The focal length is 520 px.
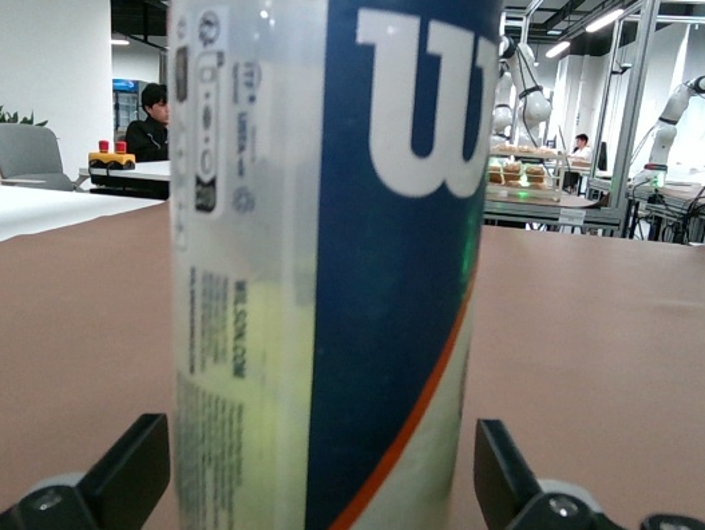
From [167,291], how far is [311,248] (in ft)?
1.636

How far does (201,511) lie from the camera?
115 mm

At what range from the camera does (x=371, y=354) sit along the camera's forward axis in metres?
0.097

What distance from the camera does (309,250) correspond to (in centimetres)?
9.2

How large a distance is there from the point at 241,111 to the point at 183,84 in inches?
0.60

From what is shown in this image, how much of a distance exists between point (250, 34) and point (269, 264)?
0.039m

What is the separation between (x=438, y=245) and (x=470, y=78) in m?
0.031

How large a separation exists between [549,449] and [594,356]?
17.6 cm

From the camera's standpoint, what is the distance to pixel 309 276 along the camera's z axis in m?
0.093

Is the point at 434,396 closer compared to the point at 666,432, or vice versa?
the point at 434,396

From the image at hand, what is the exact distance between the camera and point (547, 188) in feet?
6.145

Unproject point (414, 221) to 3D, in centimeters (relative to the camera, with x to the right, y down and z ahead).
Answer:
(1.1, -0.8, 9.4)

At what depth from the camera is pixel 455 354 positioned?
0.108 m

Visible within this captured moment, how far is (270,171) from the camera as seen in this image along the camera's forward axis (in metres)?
0.090

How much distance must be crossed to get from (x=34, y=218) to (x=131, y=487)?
3.074 feet

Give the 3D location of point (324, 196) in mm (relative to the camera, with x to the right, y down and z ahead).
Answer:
(-5, -12, 89)

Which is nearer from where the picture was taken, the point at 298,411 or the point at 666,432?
the point at 298,411

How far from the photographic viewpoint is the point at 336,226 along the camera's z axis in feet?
0.298

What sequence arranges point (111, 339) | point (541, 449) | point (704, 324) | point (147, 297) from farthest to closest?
point (704, 324), point (147, 297), point (111, 339), point (541, 449)

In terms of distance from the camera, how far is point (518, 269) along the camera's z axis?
75.2 cm

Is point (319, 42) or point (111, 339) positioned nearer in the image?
point (319, 42)

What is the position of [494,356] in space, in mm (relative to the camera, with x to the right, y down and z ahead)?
(120, 77, 440)

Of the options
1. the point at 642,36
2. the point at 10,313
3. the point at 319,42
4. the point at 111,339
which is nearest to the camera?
the point at 319,42
